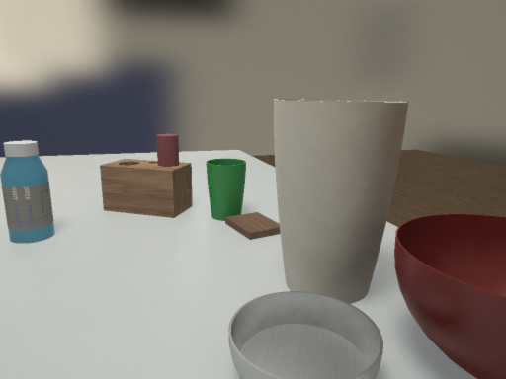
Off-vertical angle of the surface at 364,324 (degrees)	6 deg
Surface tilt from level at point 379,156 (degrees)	87 deg
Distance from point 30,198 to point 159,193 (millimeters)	145mm
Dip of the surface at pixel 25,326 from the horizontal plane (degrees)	0 deg
